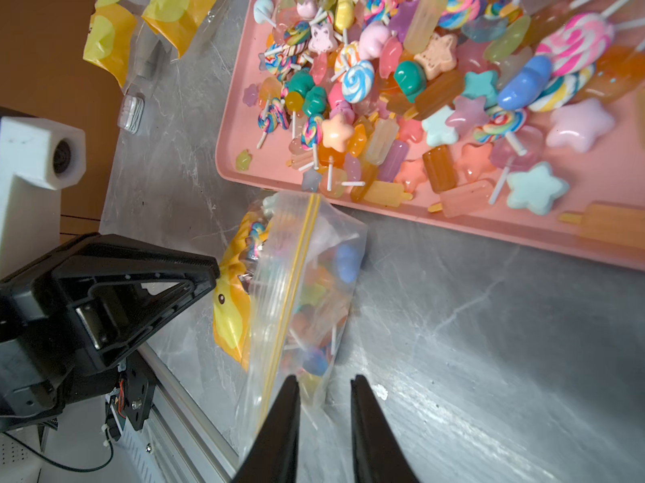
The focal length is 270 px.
TCP approach distance the pink tray at 621,175: 0.059 m.
the pink tray at 621,175 lateral displacement from the jaws: 0.134 m right.
gripper-frame vertical shift to the pink tray at 621,175: 0.056 m up.
